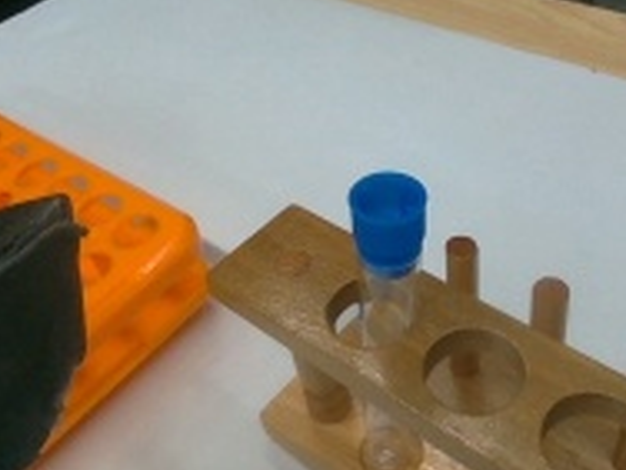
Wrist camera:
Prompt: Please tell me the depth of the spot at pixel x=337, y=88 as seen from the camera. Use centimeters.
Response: 40.5 cm

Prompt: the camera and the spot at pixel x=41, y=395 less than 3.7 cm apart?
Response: no

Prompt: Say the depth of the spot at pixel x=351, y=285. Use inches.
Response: 7.4 in

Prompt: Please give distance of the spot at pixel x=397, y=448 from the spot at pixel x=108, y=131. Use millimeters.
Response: 264 mm

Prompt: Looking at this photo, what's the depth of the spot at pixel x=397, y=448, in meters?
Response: 0.227 m

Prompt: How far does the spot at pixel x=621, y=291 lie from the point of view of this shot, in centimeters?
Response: 27.3 cm

